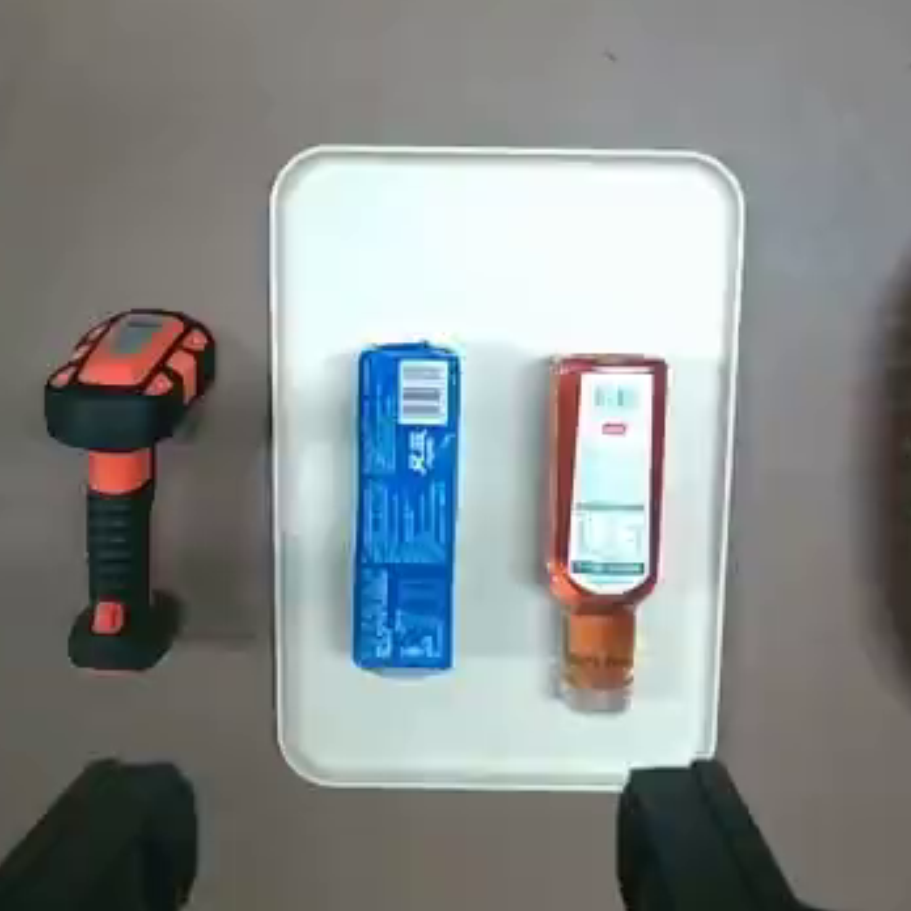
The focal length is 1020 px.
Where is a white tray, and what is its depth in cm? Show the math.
Location: (506, 250)
Edge pixels: (497, 788), (507, 149)
Size in the image = √((507 - 497)² + (788 - 149)²) = 639 px
Physical size ≈ 38.2 cm
Depth = focal length × physical size / size in the image = 1020 × 38.2 / 639 = 61.0 cm
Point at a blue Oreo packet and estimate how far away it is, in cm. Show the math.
Location: (401, 506)
Edge pixels: (402, 672), (410, 345)
Size in the image = √((410 - 402)² + (672 - 345)²) = 327 px
Physical size ≈ 17.8 cm
Depth = focal length × physical size / size in the image = 1020 × 17.8 / 327 = 55.5 cm
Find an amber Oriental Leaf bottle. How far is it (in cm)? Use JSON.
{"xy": [606, 519], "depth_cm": 53.8}
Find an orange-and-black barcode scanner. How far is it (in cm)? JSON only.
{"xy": [121, 480], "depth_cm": 51.7}
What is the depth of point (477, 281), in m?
0.580
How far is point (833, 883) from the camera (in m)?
0.635
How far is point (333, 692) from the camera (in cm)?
61.9
